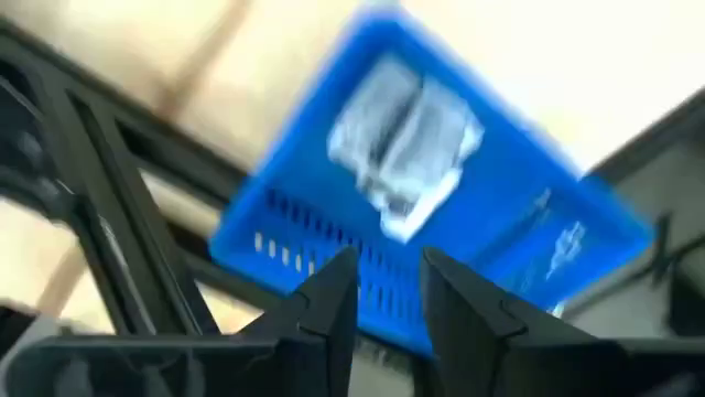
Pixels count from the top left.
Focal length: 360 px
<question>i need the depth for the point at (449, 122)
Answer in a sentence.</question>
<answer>Looking through the camera, the point at (449, 122) is about 15.1cm away.</answer>
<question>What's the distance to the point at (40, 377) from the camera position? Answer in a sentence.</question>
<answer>The point at (40, 377) appears at a camera distance of 3.5cm.</answer>
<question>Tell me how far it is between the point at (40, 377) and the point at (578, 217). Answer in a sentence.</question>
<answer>The Euclidean distance from the point at (40, 377) to the point at (578, 217) measures 19.0cm.</answer>
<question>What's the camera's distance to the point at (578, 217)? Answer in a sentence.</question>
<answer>Looking through the camera, the point at (578, 217) is about 16.6cm away.</answer>
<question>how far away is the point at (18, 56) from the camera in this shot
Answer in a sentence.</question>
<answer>In this image, the depth of the point at (18, 56) is roughly 13.4cm.</answer>
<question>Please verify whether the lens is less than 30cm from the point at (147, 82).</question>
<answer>Yes.</answer>
